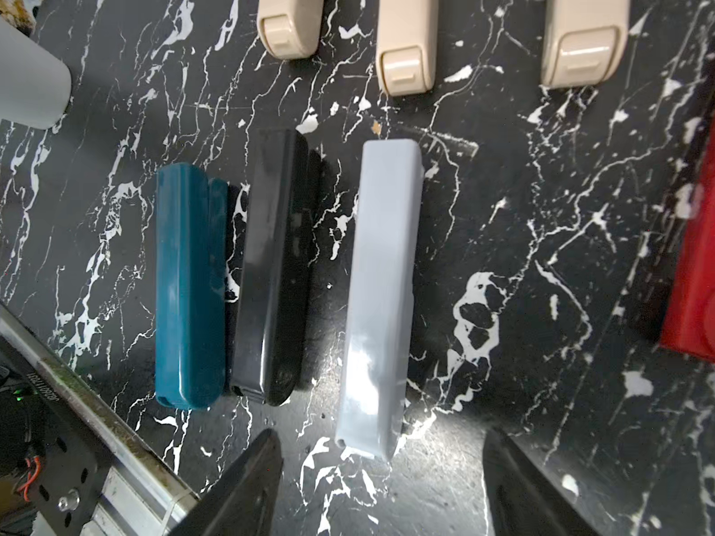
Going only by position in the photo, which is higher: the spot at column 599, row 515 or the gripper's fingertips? In the photo, the gripper's fingertips appear higher than the spot at column 599, row 515.
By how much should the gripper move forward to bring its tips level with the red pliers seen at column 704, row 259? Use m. 0.040 m in the pointing direction.
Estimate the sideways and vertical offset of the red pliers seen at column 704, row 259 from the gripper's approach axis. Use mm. The in-plane displacement from the gripper axis to the red pliers seen at column 704, row 259 amounts to 118 mm right and 41 mm up.
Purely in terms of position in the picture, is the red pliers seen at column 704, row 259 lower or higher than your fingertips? The red pliers seen at column 704, row 259 is higher in the picture.
